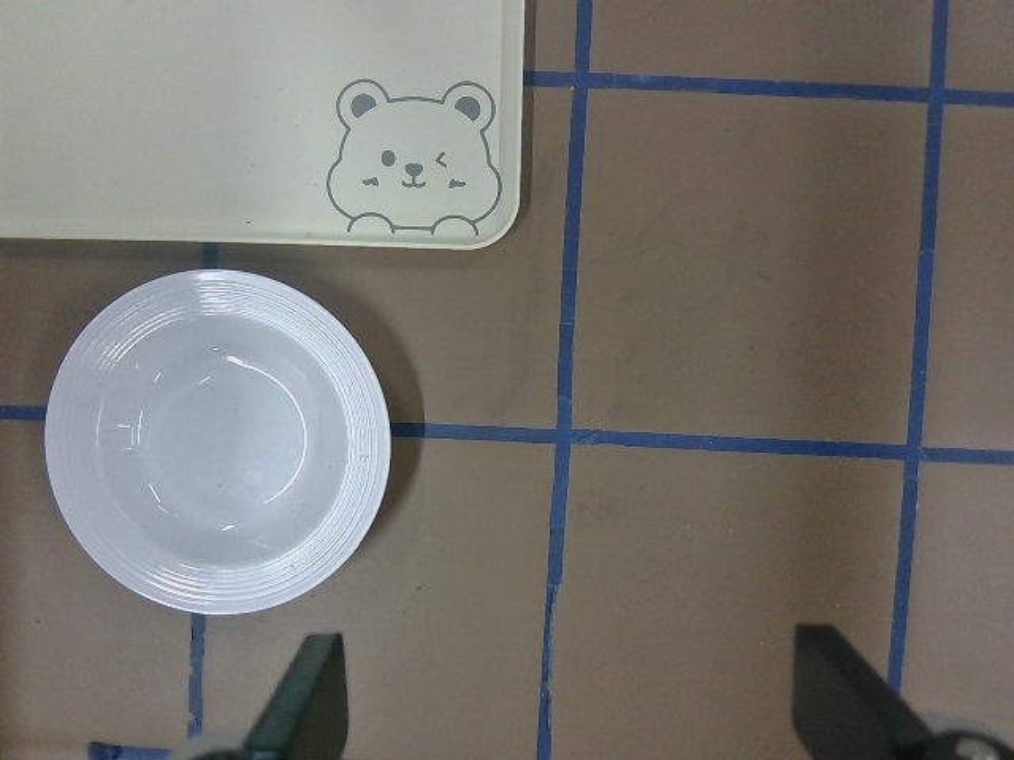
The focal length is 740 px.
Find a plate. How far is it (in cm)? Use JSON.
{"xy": [70, 444], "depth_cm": 47.6}
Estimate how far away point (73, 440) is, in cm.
47.7
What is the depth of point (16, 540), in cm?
51.2
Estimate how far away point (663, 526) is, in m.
0.504
